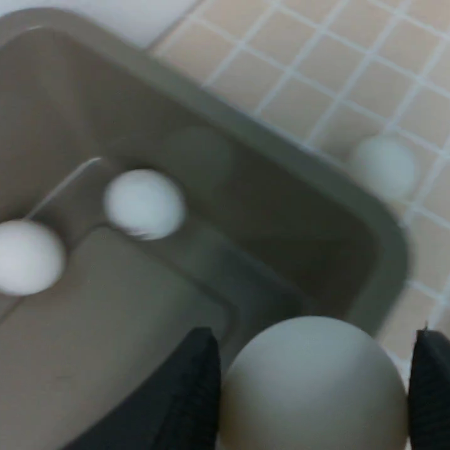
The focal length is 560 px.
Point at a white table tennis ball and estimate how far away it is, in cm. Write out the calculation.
Position in the image: (19, 250)
Opposite edges: (7, 222), (31, 293)
Size in pixels = √((31 - 7)² + (293 - 222)²) = 75 px
True size ≈ 3.8 cm
Distance = focal length × true size / size in pixels = 560 × 3.8 / 75 = 28.4 cm
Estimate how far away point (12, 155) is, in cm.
30.3
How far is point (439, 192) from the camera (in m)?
0.36
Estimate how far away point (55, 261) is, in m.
0.29
